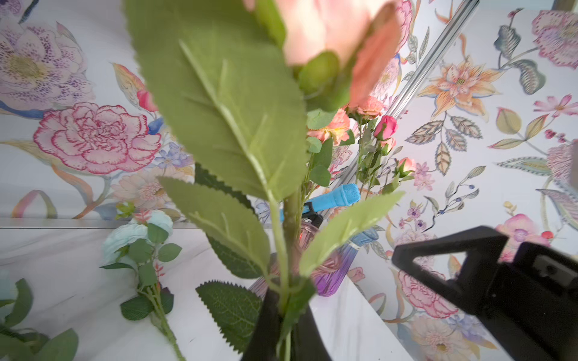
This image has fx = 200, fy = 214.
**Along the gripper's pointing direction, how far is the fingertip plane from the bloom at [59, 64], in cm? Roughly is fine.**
25 centimetres

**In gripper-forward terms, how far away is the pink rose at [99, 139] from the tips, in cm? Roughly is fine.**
27 centimetres

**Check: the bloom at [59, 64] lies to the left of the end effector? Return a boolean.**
true

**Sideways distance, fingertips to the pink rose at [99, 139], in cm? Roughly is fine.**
left by 32 centimetres

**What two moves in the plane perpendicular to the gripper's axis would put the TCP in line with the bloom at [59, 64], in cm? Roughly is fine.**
left by 31 centimetres, up by 9 centimetres

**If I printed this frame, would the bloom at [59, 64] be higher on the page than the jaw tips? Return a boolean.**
true

